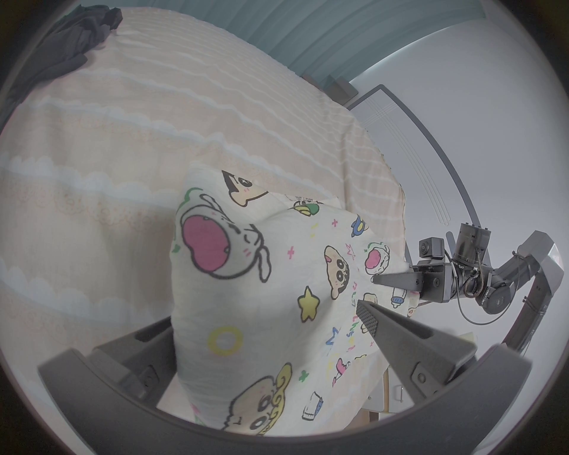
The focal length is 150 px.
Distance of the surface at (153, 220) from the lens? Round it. 0.08 meters
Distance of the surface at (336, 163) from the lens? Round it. 0.37 meters
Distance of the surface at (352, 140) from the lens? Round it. 0.54 meters
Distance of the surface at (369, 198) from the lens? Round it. 0.44 meters
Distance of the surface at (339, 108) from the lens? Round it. 0.64 meters
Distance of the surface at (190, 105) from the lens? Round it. 0.13 meters
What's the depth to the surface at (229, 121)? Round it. 0.17 meters
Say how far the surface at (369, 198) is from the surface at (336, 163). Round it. 0.17 meters
